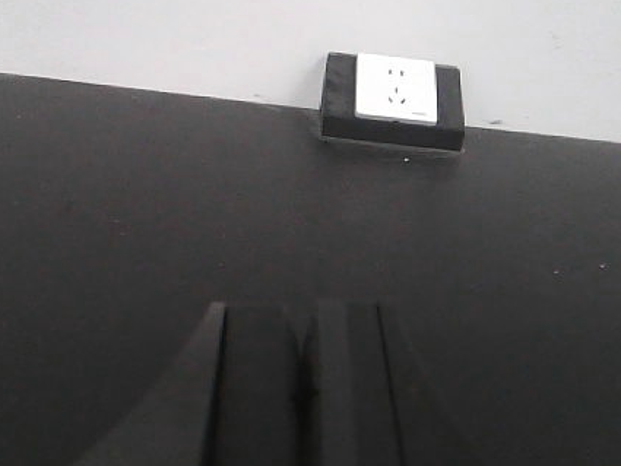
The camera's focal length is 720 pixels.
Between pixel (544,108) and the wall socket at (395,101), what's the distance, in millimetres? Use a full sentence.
The wall socket at (395,101) lies at a distance from pixel (544,108) of about 193 mm.
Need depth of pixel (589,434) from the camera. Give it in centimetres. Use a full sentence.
In camera coordinates, pixel (589,434) has a depth of 38.2 cm.
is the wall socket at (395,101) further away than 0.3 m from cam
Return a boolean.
True
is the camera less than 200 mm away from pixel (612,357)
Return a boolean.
False
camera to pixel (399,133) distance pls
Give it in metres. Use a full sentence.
The camera sees pixel (399,133) at a depth of 0.726 m.
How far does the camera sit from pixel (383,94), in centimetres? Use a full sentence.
Measured from the camera, pixel (383,94) is 73.8 cm away.
